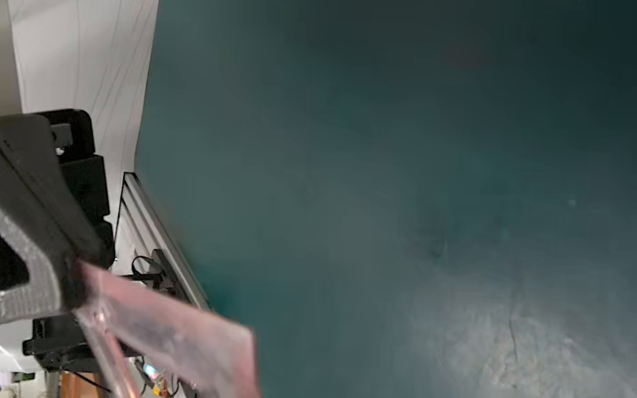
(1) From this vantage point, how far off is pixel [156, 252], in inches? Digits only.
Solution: 19.1
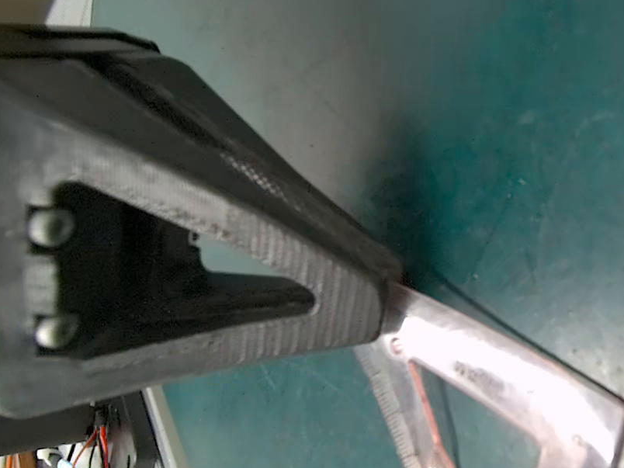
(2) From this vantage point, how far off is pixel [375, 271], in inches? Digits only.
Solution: 4.5
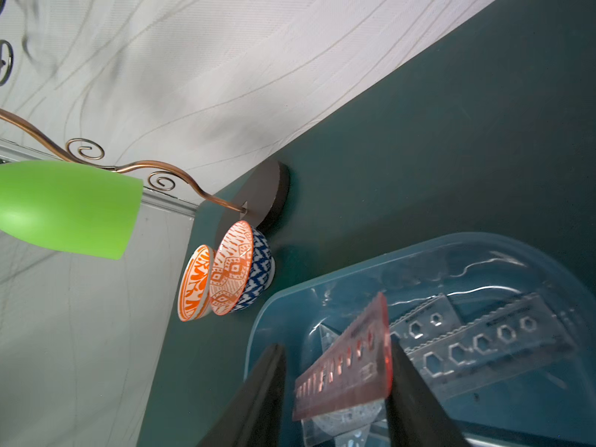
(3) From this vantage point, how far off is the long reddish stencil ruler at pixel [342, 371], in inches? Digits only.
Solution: 4.4
